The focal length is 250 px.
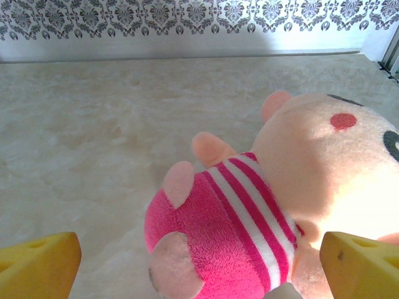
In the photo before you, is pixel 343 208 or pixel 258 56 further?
pixel 258 56

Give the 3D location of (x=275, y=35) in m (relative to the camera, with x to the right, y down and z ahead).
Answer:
(0.128, -0.197, 0.410)

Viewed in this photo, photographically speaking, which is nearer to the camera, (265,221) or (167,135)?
(265,221)

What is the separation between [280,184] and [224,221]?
38 millimetres

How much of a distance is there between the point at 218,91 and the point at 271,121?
0.19 metres

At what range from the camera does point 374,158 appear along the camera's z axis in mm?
129

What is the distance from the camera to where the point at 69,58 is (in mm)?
454

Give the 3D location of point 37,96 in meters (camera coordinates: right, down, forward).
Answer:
(-0.241, -0.083, 0.360)

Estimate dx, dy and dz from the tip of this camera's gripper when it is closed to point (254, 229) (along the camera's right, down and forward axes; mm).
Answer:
(27, 4, 31)

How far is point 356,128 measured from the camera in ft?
0.45

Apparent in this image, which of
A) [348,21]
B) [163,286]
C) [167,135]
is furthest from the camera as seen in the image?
[348,21]

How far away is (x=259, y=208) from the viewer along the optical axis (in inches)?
5.15

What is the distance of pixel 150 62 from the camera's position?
0.42 metres

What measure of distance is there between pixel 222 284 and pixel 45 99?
0.36 meters

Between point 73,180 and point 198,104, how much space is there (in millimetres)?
174

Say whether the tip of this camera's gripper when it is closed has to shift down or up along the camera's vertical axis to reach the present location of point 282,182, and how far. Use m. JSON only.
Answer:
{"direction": "up", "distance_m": 0.018}

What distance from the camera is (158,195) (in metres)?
0.15

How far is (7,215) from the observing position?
21.4 centimetres

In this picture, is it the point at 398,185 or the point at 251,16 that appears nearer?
the point at 398,185

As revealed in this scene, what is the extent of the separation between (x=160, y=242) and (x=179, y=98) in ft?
0.82

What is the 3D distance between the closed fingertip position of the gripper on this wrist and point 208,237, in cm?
3.0

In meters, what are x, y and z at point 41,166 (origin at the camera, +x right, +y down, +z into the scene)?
(-0.166, 0.015, 0.255)

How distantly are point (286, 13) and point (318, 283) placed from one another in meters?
0.40

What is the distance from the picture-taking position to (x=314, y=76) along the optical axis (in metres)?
0.36

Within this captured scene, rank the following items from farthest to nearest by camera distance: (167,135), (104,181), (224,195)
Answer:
(167,135) > (104,181) > (224,195)

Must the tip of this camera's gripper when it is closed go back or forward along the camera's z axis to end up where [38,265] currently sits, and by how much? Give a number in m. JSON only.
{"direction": "back", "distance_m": 0.022}

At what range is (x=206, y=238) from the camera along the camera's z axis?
0.12 metres
